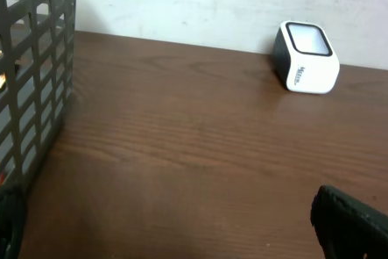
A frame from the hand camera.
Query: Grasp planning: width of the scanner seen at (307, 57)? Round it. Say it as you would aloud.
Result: Twelve centimetres.
